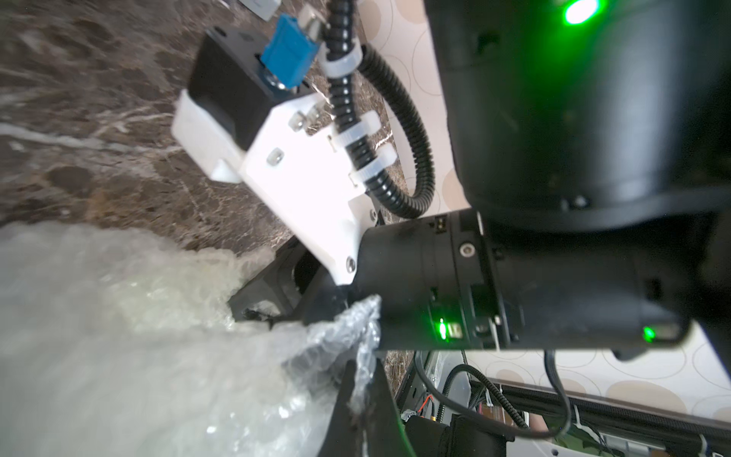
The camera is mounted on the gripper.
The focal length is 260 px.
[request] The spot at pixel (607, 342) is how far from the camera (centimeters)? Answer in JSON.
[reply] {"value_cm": 8.0}
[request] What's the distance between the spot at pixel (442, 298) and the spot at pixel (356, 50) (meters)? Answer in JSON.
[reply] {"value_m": 0.086}
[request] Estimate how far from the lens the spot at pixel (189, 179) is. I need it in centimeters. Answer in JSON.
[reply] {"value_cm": 18.4}
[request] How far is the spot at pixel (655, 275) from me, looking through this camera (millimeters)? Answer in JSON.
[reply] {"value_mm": 71}
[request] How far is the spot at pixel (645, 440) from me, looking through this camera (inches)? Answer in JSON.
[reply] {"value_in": 18.8}
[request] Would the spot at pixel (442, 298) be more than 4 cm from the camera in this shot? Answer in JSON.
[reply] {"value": true}
